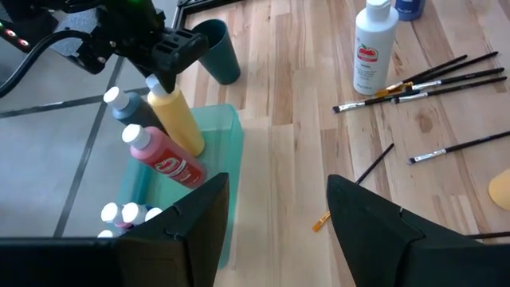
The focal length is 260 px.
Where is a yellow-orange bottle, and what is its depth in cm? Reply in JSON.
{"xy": [179, 119], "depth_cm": 40.0}
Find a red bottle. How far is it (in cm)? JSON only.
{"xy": [163, 159], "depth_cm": 34.7}
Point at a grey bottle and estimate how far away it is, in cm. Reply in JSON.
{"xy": [131, 112], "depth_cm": 38.1}
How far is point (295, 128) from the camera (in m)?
0.442
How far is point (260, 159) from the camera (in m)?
0.436
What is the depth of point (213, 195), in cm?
8.3
